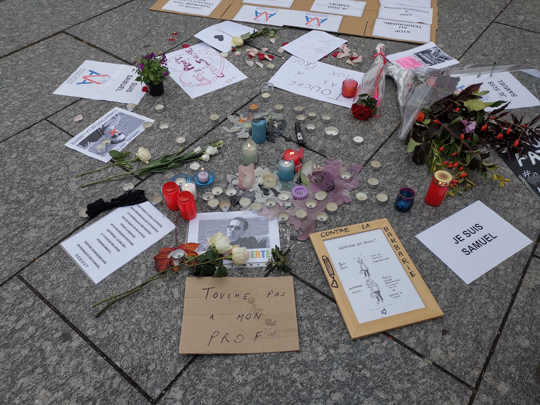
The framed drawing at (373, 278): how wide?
26 cm.
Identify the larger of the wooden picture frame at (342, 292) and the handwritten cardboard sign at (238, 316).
The wooden picture frame.
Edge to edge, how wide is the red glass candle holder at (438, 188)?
6 cm.
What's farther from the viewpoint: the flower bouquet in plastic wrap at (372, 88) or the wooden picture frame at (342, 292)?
The flower bouquet in plastic wrap.
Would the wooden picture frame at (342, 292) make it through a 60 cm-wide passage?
Yes.
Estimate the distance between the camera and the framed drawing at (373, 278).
131 cm.
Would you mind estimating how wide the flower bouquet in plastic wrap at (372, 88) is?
10 cm.
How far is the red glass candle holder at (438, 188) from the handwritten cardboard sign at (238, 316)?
75 cm.
